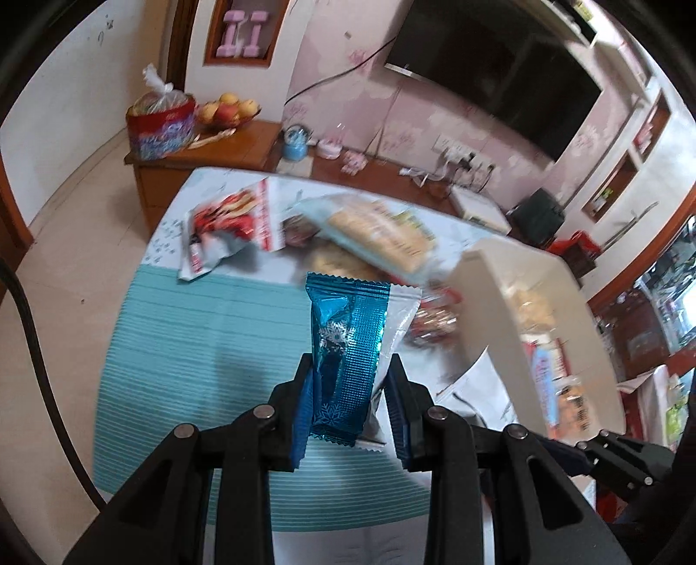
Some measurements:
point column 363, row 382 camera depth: 10.1 centimetres.
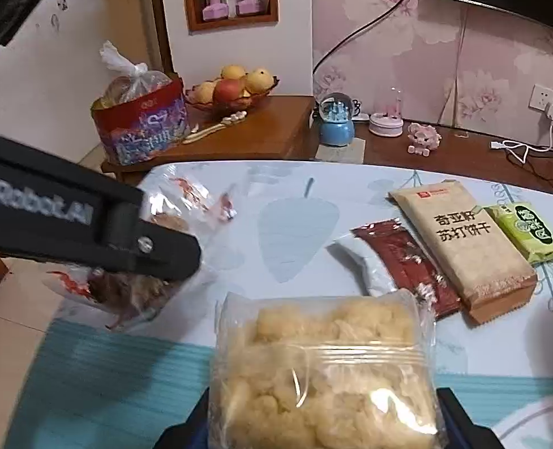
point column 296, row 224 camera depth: 25.7 centimetres.
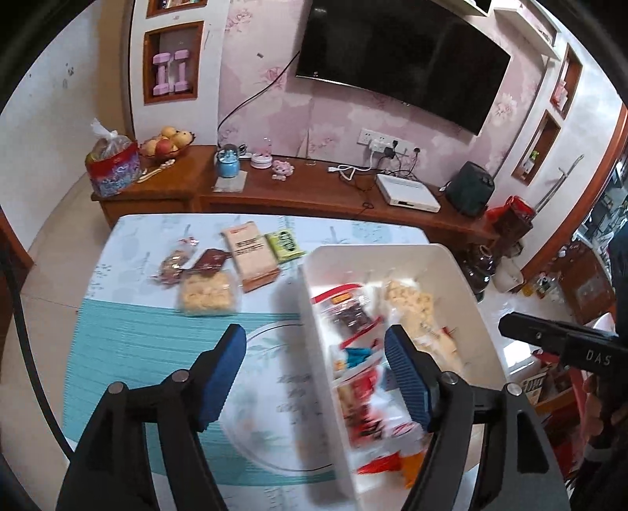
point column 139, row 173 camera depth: 72.8 centimetres.
